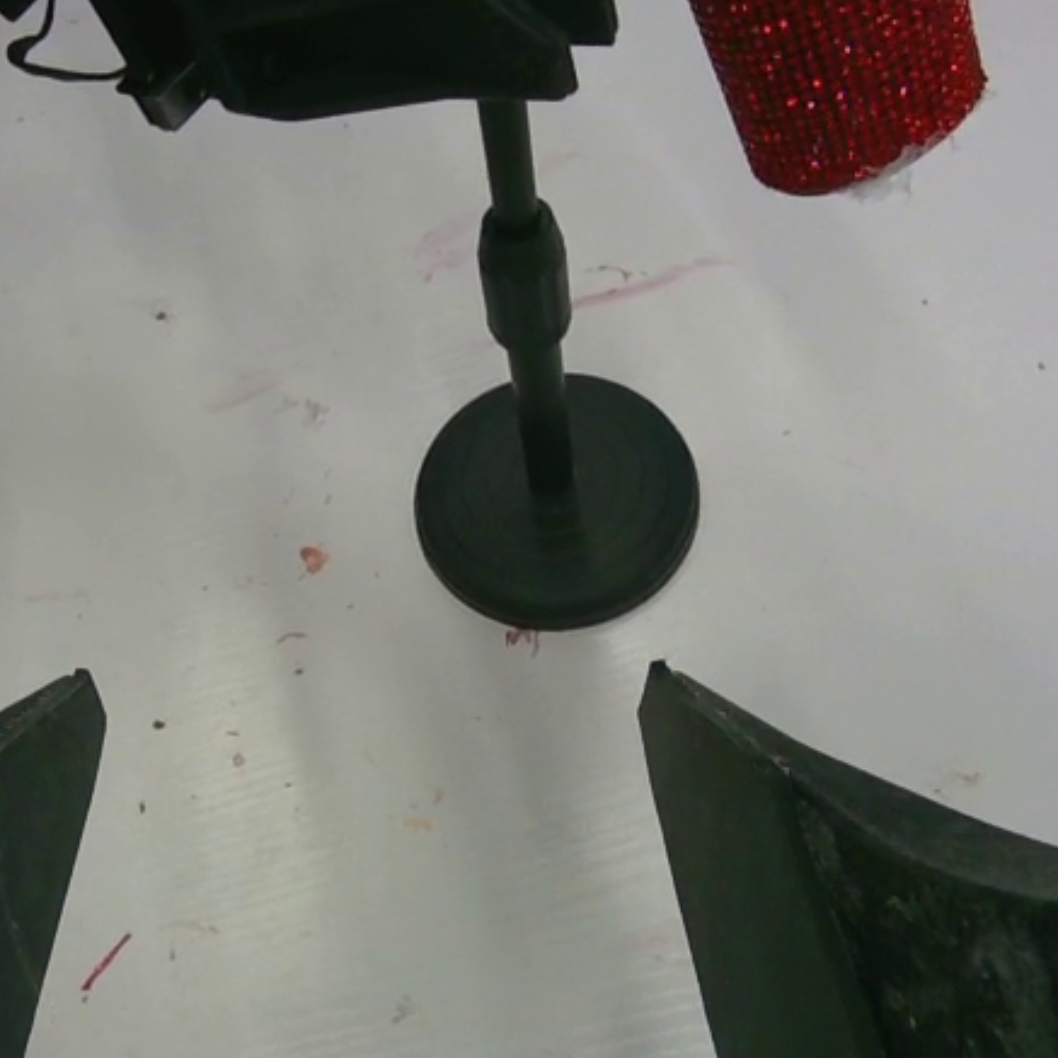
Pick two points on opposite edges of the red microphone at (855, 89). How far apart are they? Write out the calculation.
Real span ≈ 4.2 cm
Opposite edges: (722, 89), (981, 89)
Span in pixels = 981 - 722 = 259 px
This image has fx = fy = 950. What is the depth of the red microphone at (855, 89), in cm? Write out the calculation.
Depth = focal length * real span / span in pixels = 950 * 4.2 / 259 = 15.4 cm
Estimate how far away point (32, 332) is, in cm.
48.0
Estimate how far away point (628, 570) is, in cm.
34.8
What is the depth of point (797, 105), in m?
0.157
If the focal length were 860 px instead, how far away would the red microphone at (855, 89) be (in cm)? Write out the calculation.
Depth = focal length * real span / span in pixels = 860 * 4.2 / 259 = 13.9 cm
